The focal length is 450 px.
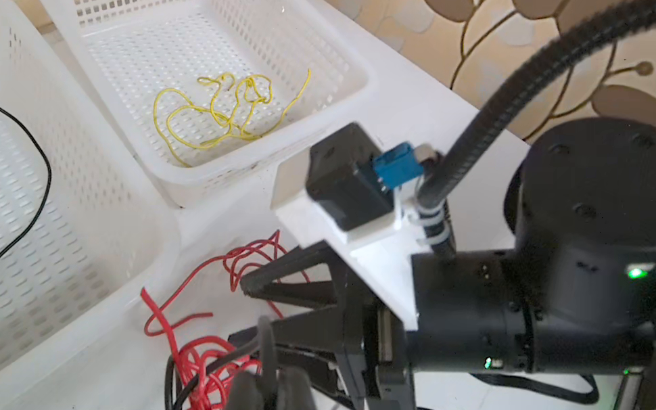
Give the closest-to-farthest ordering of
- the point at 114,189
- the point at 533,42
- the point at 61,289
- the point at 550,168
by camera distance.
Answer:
1. the point at 550,168
2. the point at 114,189
3. the point at 61,289
4. the point at 533,42

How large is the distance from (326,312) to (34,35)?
354 mm

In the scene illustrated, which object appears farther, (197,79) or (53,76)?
(197,79)

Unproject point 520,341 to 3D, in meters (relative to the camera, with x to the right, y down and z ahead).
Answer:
(0.087, 0.057, 0.233)

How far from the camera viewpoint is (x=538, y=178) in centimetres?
18.7

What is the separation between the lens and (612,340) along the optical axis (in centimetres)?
22.5

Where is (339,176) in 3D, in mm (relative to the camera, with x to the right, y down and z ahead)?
(3, -12, 182)

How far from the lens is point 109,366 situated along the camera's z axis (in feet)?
1.17

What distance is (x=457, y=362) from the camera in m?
0.24

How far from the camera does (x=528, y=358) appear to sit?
0.24 m

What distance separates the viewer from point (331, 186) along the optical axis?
0.605 feet

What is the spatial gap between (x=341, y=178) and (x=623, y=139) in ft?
0.36

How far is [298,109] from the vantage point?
543mm

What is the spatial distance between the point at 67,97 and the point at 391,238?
0.29 m

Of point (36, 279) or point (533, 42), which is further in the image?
point (533, 42)

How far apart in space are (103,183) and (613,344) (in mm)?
337

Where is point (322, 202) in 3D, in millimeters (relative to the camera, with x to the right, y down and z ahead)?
(-4, -2, 191)

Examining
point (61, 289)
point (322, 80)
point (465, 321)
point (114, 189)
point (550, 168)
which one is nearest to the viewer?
point (550, 168)

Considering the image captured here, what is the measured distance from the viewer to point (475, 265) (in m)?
0.24

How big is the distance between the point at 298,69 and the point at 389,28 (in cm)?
29.2

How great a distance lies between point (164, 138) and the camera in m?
0.47

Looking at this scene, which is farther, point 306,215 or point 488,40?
point 488,40

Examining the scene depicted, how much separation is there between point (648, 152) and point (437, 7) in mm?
571
